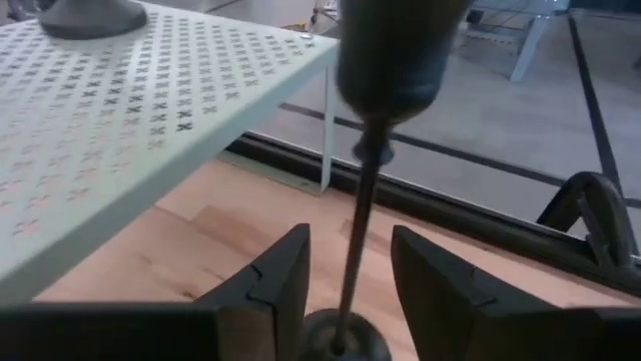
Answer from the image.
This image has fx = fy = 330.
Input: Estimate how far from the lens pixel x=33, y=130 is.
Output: approximately 13.2 cm
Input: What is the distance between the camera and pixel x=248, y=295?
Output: approximately 6.1 cm
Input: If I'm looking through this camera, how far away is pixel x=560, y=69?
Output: approximately 260.0 cm
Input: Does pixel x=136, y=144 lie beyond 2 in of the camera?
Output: yep
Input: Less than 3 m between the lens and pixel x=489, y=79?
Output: yep
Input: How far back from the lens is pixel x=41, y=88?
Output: approximately 15.8 cm
